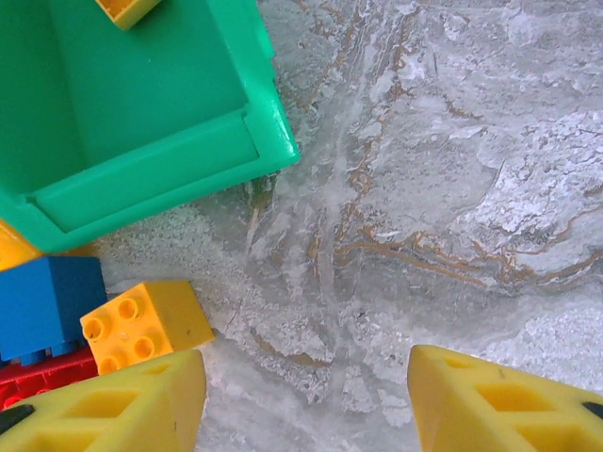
Prompt: Would the blue lego at pixel [47, 292] have a bigger row number than the red lego at pixel [22, 381] in an image array where row 0 is the top?
Response: No

Prompt: Suppose a half-photo thumbnail must exclude the blue lego at pixel [47, 292]. Which half, left or right, should it show?
Response: Right

Prompt: Calling sorted(objects, key=lambda o: o.y) on pixel coordinates with y pointing down, which is last, the red lego at pixel [22, 381] or the blue lego at pixel [47, 292]?
Response: The red lego

Prompt: If the gripper were lined up over the red lego at pixel [22, 381] but meant to reach the yellow lego at pixel [154, 320], which way should it shift in the image, right or left?
Response: Right

Prompt: If someone who confuses left with right were asked to point at the object on the right here, which would they point at, the yellow lego at pixel [154, 320] or the red lego at pixel [22, 381]?
Response: The red lego

Prompt: If the camera image were accidentally flipped horizontally once, which side of the gripper would the blue lego at pixel [47, 292] be on, left or right?
Response: Right

